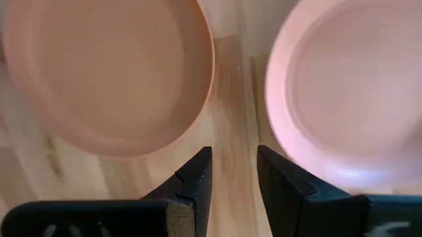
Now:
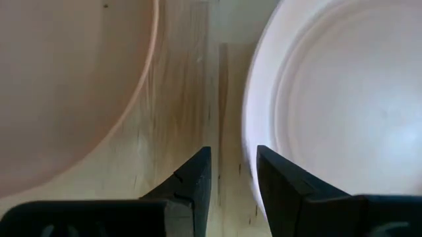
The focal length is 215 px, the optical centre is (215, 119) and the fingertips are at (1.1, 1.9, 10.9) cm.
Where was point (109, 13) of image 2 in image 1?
[187, 54]
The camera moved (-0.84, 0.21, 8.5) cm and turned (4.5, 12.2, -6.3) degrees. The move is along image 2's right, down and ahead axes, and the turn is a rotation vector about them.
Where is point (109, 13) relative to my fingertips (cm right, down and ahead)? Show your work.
In image 1: (187, 54)
Lens distortion: small
Without the rotation = (187, 54) rotated by (-4.5, -12.2, 6.3) degrees = (146, 64)
Disparity in y = 64 - 13 = 51 px
Pixels from centre = 64 - 119 = -55 px
Depth = (focal length × move down - pixels from centre × move ahead) / disparity = (215 × 0.21 - (-55) × 8.5) / 51 = (45.15 - (-467.5)) / 51 = 512.65 / 51 = 10.1 cm
Right of the camera = (x - centre x) × depth / focal length = (109 - 215) × 10.1 / 215 = -5.0 cm
Down from the camera = (y - centre y) × depth / focal length = (13 - 119) × 10.1 / 215 = -5.0 cm
From the fingertips = (right, down, depth) - fingertips = (-5.0, -5.0, 10.1) - (1.1, 1.9, 10.9) = (-6.1, -6.9, -0.8) cm
Between the fingers? no
